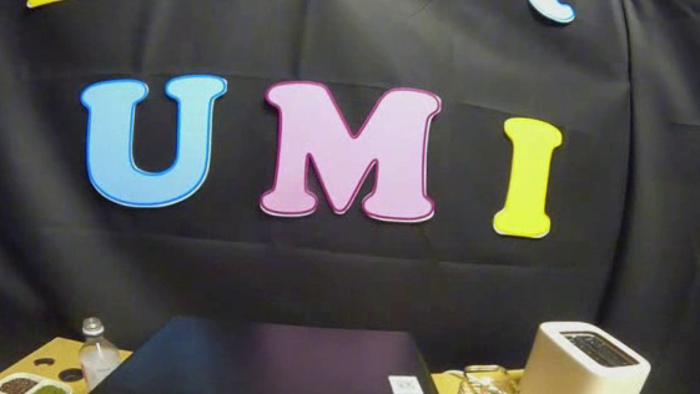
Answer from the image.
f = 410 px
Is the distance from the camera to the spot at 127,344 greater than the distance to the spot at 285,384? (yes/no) yes
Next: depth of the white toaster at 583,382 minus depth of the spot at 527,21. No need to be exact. -18 inches
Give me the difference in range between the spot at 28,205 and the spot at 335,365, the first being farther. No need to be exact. 12 inches
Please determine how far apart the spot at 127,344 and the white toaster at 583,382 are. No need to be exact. 34 inches
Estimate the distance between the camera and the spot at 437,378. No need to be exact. 26 inches
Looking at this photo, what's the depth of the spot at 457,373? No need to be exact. 27 inches
